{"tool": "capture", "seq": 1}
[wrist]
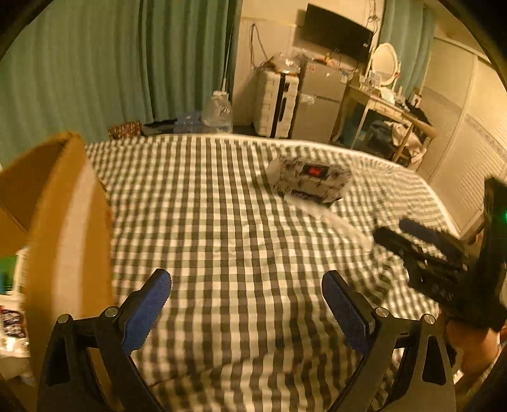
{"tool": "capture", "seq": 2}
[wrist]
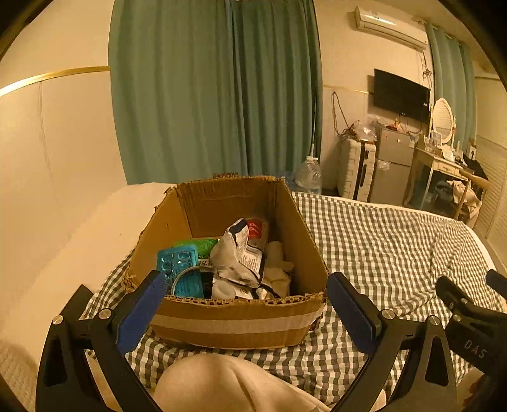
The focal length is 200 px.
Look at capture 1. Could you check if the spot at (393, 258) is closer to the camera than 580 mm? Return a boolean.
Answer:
True
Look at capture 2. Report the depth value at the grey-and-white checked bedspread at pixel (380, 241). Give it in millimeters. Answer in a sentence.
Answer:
The camera sees the grey-and-white checked bedspread at pixel (380, 241) at a depth of 399 mm.
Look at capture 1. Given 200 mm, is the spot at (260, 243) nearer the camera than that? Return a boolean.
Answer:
False
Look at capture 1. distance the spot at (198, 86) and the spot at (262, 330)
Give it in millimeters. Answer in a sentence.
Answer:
The real-world distance between the spot at (198, 86) and the spot at (262, 330) is approximately 1990 mm.
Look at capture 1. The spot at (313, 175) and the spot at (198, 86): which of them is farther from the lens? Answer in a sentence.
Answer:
When the spot at (313, 175) and the spot at (198, 86) are compared by camera distance, the farther is the spot at (198, 86).
